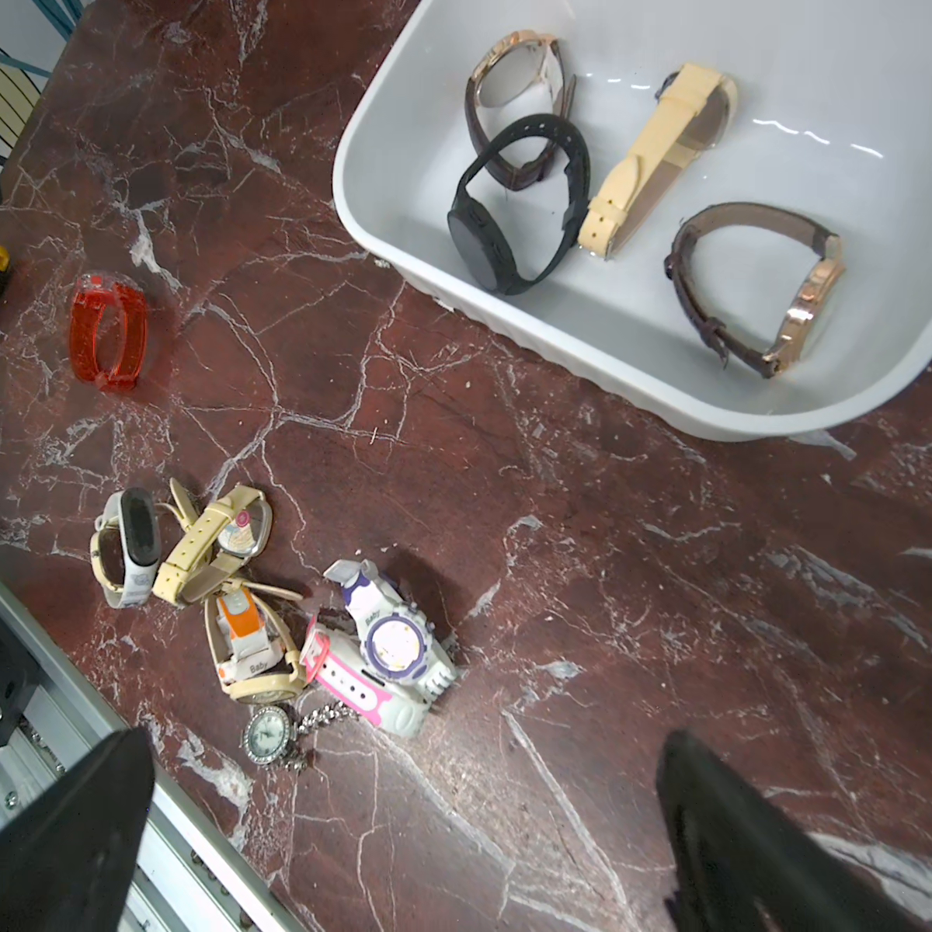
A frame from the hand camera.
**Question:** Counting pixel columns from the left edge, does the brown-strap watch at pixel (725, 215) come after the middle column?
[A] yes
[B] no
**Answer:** [A]

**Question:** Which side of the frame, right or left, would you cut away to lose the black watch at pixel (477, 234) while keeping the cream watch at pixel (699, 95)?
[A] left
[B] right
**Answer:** [A]

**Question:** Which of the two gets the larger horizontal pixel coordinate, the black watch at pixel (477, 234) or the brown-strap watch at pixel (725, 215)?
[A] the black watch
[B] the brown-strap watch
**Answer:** [B]

